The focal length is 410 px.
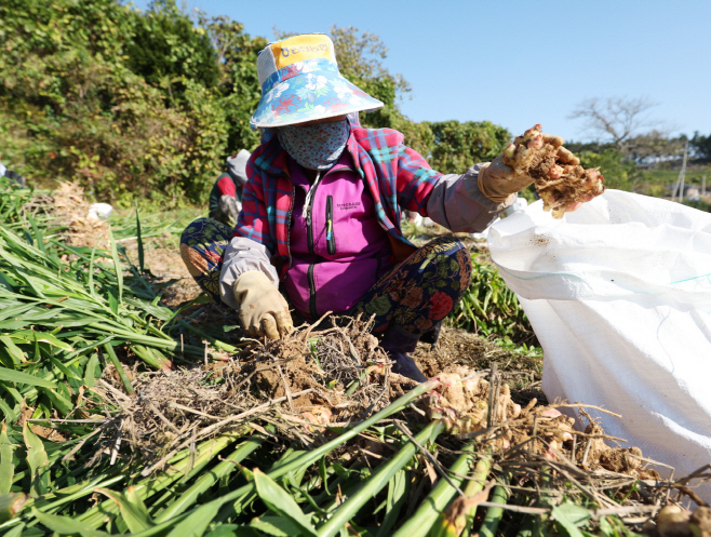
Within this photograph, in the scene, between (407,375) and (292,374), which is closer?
(292,374)

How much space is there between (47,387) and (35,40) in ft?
24.5

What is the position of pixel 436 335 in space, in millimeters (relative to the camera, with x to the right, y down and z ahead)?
(321, 267, 1617)

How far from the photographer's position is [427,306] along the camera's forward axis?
1.47m

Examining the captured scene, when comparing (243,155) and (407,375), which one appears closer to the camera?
(407,375)

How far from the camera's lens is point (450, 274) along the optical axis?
4.70 feet

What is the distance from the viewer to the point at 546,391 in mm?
1278

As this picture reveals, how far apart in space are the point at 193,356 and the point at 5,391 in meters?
0.51

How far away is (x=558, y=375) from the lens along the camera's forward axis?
1.17 m

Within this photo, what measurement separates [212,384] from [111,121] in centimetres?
678

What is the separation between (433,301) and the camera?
146 centimetres

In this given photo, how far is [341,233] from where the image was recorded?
1.48 meters

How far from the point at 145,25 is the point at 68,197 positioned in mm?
5200

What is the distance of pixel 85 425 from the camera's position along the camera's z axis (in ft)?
3.39

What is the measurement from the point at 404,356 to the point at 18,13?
806 centimetres

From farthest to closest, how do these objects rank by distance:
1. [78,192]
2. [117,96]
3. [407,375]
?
[117,96] > [78,192] > [407,375]

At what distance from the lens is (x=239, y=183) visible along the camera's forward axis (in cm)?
371

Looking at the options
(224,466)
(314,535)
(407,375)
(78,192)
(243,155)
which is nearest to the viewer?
(314,535)

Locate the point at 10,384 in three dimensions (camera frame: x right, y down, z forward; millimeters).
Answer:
(-945, 317, 1111)

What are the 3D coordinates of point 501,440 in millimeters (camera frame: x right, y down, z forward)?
(281, 330, 780)

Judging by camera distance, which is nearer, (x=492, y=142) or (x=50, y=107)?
(x=50, y=107)

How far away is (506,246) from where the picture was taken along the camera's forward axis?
4.01 feet

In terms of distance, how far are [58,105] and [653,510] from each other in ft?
27.3
